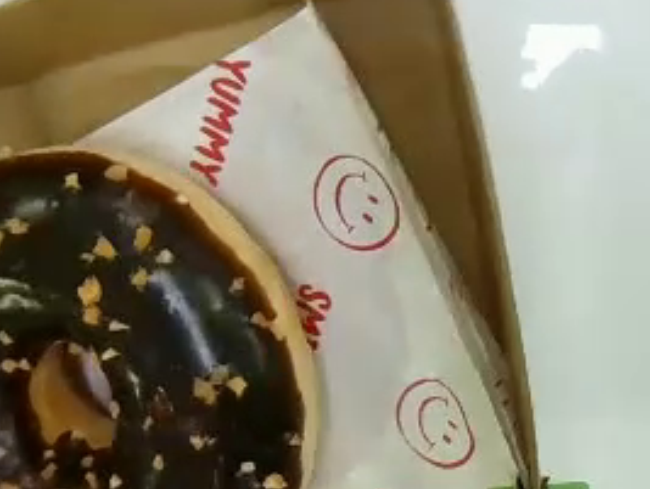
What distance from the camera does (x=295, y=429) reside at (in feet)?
0.537

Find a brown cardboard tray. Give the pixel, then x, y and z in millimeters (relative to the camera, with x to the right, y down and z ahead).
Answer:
(441,10), at (20, -42, 155)

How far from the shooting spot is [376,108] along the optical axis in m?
0.166

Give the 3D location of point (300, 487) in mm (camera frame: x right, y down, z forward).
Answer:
(-5, 47, 167)

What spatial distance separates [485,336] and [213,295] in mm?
53

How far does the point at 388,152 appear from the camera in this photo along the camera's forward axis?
6.49 inches

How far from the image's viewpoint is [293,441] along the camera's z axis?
0.539ft

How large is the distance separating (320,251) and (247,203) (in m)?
0.017

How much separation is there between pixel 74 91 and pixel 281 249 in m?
0.055

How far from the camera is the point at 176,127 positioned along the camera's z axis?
16.6 centimetres

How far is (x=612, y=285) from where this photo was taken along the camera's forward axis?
0.172 metres

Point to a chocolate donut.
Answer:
(110, 361)

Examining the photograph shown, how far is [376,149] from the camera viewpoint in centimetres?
16.3

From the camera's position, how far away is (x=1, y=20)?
0.502 feet

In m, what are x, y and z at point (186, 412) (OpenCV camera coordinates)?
(-0.027, 0.031, 0.164)
